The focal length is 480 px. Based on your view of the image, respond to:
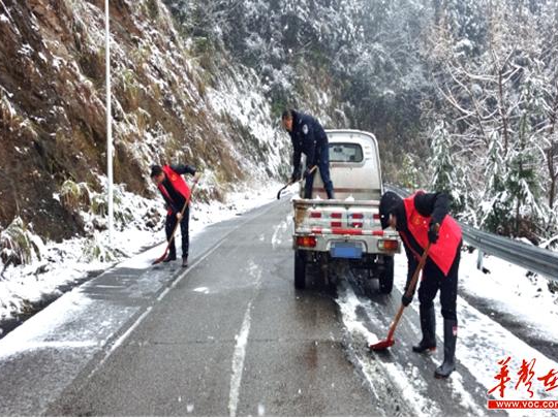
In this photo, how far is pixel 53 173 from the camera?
10.6 metres

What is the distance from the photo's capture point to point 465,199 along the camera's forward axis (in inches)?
756

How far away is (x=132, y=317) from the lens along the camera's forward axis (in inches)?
234

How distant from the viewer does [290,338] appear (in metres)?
5.20

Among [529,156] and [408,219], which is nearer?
[408,219]

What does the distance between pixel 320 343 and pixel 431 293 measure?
4.11ft

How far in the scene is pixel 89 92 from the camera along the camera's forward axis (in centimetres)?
1344

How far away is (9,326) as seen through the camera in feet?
18.4

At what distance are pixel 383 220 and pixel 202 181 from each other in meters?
16.6

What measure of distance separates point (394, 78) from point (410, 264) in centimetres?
5686

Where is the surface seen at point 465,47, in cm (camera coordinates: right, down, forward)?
(2074, -1792, 5294)

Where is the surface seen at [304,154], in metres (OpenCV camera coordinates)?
(0.45, -0.97, 8.47)

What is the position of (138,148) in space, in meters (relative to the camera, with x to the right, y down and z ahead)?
(-4.57, -1.99, 15.65)

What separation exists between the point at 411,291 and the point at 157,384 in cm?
251

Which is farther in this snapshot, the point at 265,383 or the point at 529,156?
the point at 529,156

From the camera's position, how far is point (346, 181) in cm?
950

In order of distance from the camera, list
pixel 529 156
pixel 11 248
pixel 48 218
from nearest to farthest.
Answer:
pixel 11 248
pixel 48 218
pixel 529 156

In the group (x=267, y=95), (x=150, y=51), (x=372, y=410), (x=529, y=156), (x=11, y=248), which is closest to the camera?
(x=372, y=410)

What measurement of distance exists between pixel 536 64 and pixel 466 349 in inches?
538

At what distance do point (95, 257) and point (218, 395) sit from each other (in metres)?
6.04

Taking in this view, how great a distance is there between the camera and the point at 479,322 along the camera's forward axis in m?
5.85

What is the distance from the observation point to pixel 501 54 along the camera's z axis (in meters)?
16.5

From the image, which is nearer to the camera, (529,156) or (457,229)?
(457,229)
